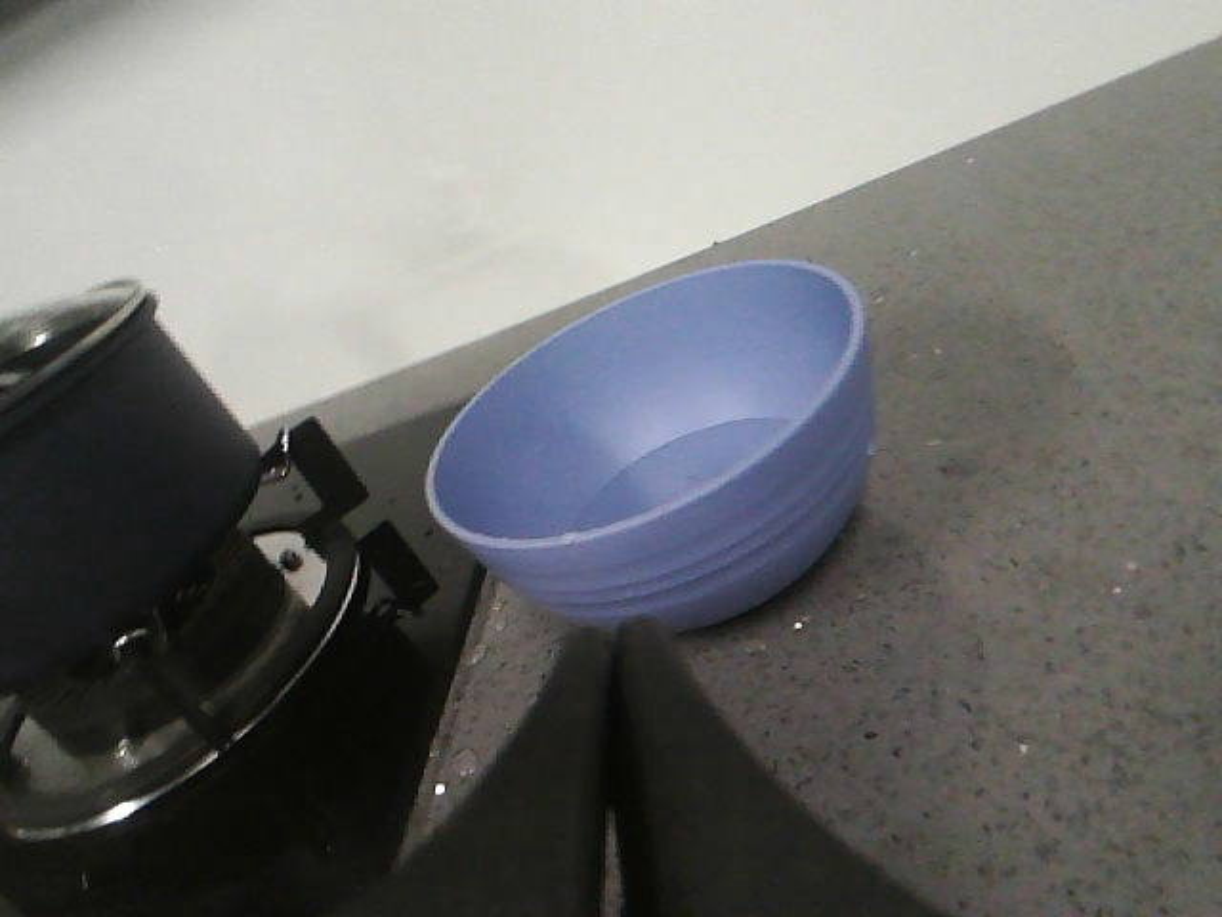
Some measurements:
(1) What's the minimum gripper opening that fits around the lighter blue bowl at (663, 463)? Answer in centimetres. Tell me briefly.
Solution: The real-world width of the lighter blue bowl at (663, 463) is close to 11.8 centimetres.
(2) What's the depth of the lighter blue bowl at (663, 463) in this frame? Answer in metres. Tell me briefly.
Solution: The camera is separated from the lighter blue bowl at (663, 463) by 0.363 metres.
